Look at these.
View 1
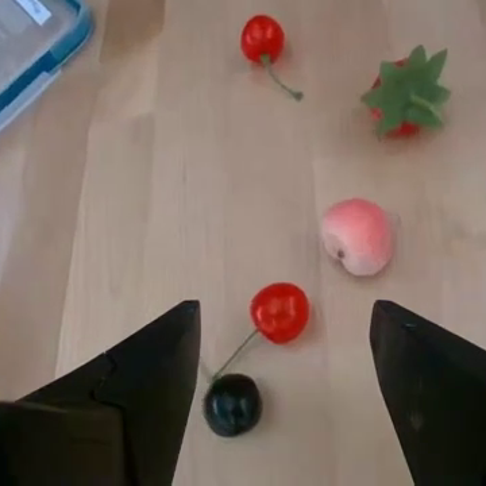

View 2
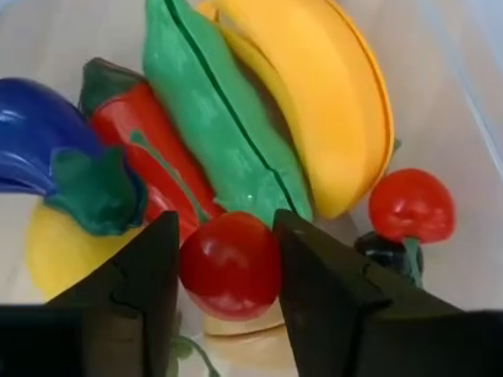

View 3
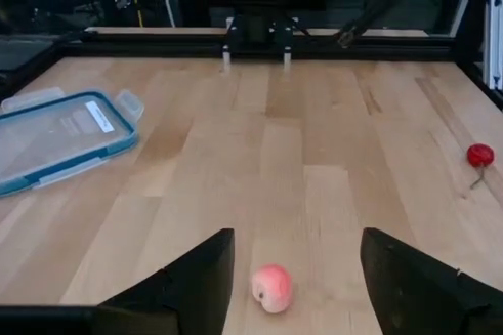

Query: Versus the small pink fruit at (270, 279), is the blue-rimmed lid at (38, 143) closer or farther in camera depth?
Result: farther
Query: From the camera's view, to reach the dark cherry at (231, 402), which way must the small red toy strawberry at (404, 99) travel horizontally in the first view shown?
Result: left
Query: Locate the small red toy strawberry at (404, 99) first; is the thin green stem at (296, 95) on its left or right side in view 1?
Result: left
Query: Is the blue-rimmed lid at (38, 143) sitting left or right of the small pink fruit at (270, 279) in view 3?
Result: left
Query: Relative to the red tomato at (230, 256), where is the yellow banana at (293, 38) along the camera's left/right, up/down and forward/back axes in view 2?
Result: right 2.3 cm; up 5.7 cm; forward 3.8 cm
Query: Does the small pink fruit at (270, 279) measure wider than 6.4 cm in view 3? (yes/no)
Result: no
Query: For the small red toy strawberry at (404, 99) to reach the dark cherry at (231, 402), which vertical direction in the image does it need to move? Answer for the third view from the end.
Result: down
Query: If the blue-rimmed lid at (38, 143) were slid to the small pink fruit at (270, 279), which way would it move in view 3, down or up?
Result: down
